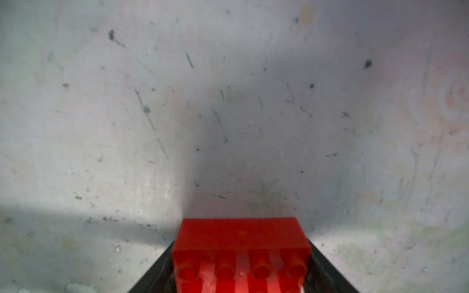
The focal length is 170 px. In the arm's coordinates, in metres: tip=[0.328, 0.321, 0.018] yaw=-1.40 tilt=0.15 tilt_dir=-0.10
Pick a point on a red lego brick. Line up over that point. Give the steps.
Red lego brick: at (241, 238)
Where the gripper would land: (237, 245)
Error right in the picture ~ 0.001 m
Error up in the picture ~ 0.018 m
Picture right, in the arm's axes = (cos(yaw), sin(yaw)) = (cos(-1.40), sin(-1.40)) = (0.170, -0.985)
Picture up, in the arm's axes = (-sin(yaw), cos(yaw)) = (0.985, 0.170)
Move = error right * picture right + error up * picture up = 0.001 * (0.170, -0.985) + 0.018 * (0.985, 0.170) = (0.018, 0.002) m
Target = tip + move = (0.328, 0.321) + (0.018, 0.002) = (0.346, 0.323) m
Distance to move = sqrt(0.018**2 + 0.002**2) = 0.018 m
Already lined up (within 0.02 m)? 0.018 < 0.02, so yes
